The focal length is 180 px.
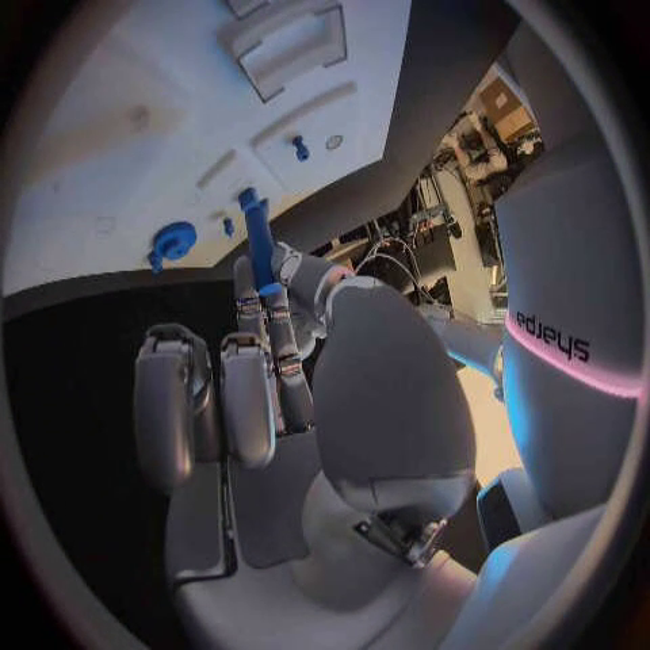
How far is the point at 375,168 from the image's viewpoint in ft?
0.94

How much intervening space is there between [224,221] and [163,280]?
205 mm

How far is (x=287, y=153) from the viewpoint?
0.17 metres

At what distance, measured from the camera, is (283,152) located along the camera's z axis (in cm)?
16.3

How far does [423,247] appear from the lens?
4.390 feet

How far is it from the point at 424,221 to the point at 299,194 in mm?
1429

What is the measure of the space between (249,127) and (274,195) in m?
0.12

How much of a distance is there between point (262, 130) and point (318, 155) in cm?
8.7

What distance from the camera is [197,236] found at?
22.3 cm

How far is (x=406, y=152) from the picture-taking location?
0.858 ft

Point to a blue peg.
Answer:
(256, 228)

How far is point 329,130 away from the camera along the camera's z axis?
0.16m

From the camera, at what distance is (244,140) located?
12.9 centimetres

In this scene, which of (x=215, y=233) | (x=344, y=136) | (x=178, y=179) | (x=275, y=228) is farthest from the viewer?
(x=275, y=228)

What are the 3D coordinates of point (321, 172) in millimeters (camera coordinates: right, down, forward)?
(0, -180, 235)

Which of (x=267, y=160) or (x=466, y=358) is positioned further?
(x=466, y=358)

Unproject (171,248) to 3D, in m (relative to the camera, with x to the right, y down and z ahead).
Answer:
(-0.193, -0.078, 0.180)

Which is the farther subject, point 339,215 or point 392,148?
point 339,215
